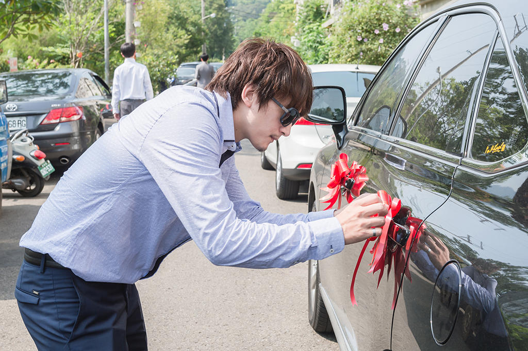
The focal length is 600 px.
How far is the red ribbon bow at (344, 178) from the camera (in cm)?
254.3
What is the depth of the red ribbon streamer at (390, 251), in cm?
178.5
